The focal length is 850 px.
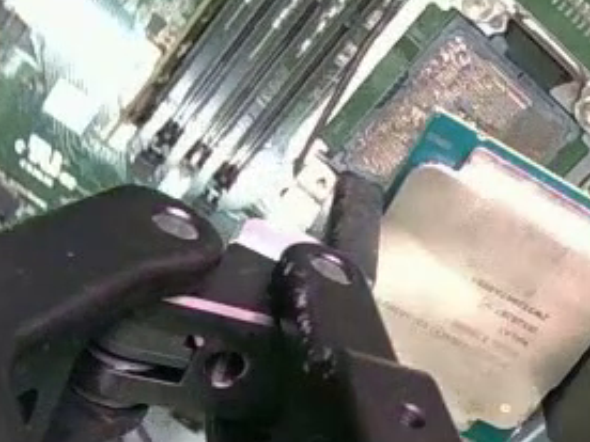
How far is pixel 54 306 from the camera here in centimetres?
8.4

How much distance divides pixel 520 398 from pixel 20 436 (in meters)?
0.101

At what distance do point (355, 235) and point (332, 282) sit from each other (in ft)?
0.065

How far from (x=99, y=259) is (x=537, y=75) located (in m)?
0.187

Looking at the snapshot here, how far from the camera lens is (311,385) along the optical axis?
91mm

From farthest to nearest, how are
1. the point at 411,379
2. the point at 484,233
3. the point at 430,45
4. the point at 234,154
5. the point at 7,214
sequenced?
the point at 7,214
the point at 234,154
the point at 430,45
the point at 484,233
the point at 411,379

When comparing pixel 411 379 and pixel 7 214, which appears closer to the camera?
pixel 411 379

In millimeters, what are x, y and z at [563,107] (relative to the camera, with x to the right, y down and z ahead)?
(81, -34, 251)

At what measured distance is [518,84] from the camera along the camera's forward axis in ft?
0.820

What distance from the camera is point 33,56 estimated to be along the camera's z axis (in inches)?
10.69

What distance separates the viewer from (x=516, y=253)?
135 mm

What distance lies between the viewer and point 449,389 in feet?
0.484

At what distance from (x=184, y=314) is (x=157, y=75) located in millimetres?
176

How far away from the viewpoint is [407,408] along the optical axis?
84 millimetres

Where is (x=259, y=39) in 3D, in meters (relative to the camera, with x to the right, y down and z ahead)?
(-0.009, -0.052, 0.257)

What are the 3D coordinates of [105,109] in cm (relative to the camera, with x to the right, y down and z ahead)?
(-5.6, -3.3, 27.5)

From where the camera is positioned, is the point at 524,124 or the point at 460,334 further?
the point at 524,124

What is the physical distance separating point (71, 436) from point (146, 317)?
16mm

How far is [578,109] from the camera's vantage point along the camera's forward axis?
0.815ft

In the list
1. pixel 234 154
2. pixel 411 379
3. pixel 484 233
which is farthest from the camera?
pixel 234 154

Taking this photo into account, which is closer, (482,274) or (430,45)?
(482,274)

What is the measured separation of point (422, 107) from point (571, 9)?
5.1 centimetres

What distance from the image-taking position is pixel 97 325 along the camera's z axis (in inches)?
3.54
